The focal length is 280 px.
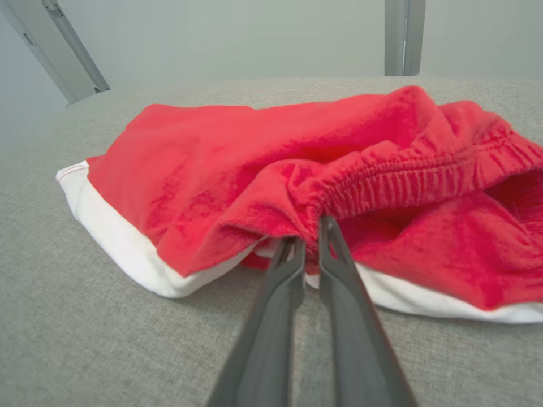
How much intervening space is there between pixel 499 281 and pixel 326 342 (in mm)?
73

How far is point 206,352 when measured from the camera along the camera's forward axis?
127 millimetres

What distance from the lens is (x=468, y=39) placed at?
439 millimetres

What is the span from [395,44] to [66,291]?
1.976 feet

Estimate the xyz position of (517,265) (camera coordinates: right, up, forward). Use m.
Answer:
(0.092, -0.023, 0.093)

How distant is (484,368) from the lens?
0.091 metres

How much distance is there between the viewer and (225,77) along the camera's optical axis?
73.1cm

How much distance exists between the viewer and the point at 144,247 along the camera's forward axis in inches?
6.63

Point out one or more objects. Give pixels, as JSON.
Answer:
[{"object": "red shorts", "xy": [211, 164]}]

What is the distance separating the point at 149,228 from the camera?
0.544 ft

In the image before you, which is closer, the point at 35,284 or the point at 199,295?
the point at 199,295

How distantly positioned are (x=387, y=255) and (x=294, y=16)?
58.5cm

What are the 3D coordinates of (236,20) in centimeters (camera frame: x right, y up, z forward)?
(-7.5, 39.7, 60.6)

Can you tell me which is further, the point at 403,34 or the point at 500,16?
the point at 403,34

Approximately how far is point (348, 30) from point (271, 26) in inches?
6.44

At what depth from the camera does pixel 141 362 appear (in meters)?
0.132

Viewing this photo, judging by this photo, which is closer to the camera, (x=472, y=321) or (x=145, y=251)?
(x=472, y=321)

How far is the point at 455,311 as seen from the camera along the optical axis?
0.330 ft
